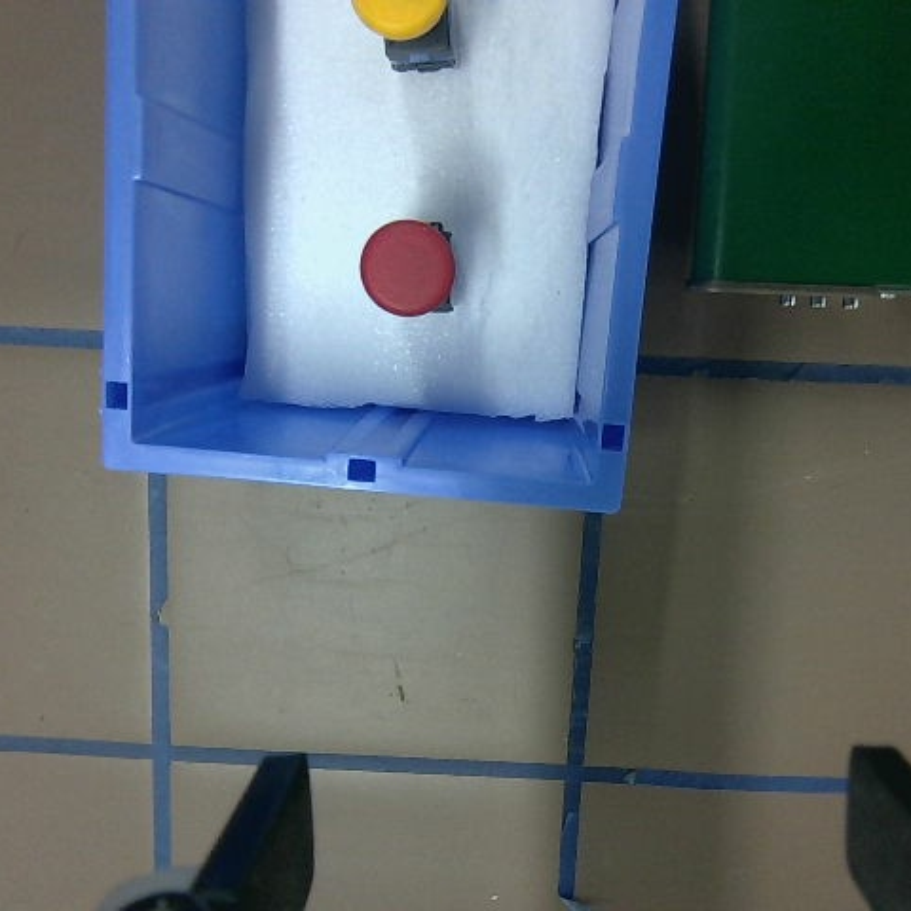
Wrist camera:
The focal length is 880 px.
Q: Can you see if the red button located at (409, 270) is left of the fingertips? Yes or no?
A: yes
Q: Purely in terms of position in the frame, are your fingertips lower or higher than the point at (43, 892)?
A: In the frame, the fingertips appear higher than the point at (43, 892).
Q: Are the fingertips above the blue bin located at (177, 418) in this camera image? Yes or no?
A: No.
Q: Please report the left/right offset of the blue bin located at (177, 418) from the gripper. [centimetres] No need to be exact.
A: Just about 15 centimetres left.
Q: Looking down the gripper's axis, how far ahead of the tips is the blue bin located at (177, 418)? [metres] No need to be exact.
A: Something like 0.22 metres.
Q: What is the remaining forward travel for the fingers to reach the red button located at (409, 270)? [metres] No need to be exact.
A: 0.21 metres or so.
